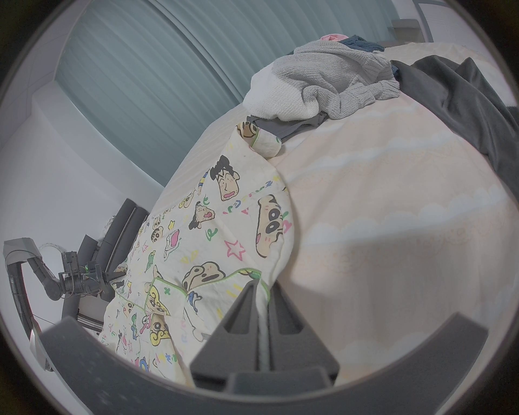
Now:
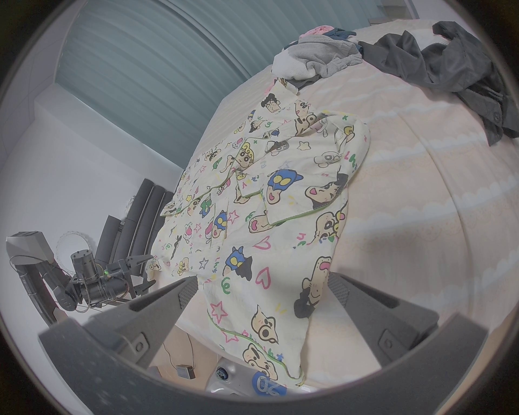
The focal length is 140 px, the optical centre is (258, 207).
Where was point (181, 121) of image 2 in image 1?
[169, 143]
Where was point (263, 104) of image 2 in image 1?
[213, 174]
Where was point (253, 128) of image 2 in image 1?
[192, 222]
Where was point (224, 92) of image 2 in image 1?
[215, 116]
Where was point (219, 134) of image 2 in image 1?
[181, 185]
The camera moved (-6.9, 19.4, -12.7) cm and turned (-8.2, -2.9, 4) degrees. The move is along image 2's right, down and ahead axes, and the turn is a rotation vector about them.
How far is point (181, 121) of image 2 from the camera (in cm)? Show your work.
In image 1: (169, 143)
Lens distortion: too large to triangulate
Depth by eye ≈ 145.2 cm
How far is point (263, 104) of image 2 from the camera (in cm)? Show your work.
In image 1: (213, 174)
Lens distortion: too large to triangulate
Depth by eye ≈ 30.8 cm
